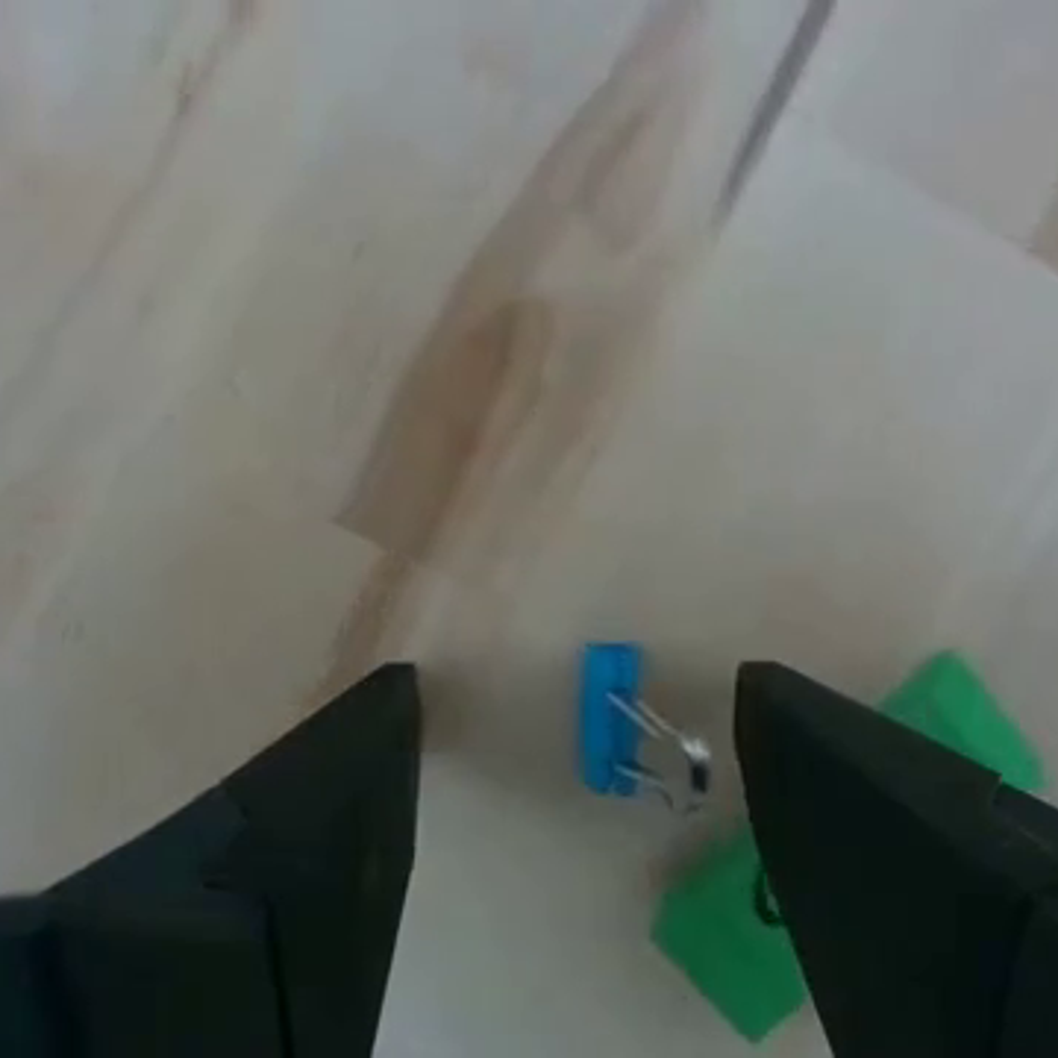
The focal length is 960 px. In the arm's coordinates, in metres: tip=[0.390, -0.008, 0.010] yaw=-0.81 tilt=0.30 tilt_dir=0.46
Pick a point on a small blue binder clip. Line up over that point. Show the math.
Small blue binder clip: pixel (609, 721)
Going straight down, the gripper lands at: (581, 699)
Gap right in the image ≈ 0.003 m
Gap up in the image ≈ -0.001 m
Image right, in the arm's axes = (cos(yaw), sin(yaw)) = (cos(-0.81), sin(-0.81)) = (0.689, -0.724)
Image up, in the arm's axes = (-sin(yaw), cos(yaw)) = (0.724, 0.689)
Move = gap right · image right + gap up · image up = 0.003 · (0.689, -0.724) + (-0.001) · (0.724, 0.689) = (0.001, -0.003) m
Goal = tip + move = (0.390, -0.008) + (0.001, -0.003) = (0.391, -0.011) m
Distance to move = √(0.001² + (-0.003)²) = 0.003 m
Lined up already (within 0.02 m)? 0.003 < 0.02, so yes
